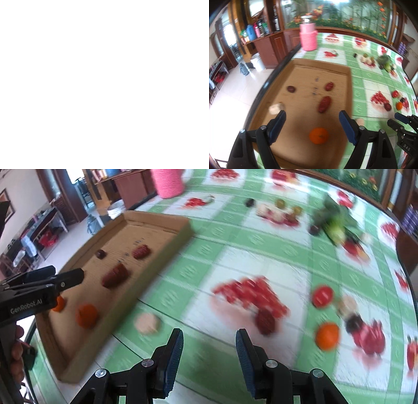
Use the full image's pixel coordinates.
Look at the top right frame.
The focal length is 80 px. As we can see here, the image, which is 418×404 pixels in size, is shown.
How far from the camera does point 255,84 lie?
4.223 feet

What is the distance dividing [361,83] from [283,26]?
1.345m

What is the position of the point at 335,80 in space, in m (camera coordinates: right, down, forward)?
(0.072, -0.028, 0.242)

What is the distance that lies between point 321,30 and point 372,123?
1168 millimetres

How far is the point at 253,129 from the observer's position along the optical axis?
0.140m

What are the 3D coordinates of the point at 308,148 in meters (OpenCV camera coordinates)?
(-0.008, 0.125, 0.137)

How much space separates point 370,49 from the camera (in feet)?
1.213

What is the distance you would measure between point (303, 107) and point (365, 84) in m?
0.213

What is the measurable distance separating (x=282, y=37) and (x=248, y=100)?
1.223 metres

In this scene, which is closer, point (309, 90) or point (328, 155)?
point (328, 155)

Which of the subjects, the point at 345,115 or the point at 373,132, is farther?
the point at 345,115

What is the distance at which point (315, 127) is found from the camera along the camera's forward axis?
0.537 ft

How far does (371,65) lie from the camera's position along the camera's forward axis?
11.58 inches

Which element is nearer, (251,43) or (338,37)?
(338,37)

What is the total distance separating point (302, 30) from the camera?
290 mm

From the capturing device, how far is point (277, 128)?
0.251 ft

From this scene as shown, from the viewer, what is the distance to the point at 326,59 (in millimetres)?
317
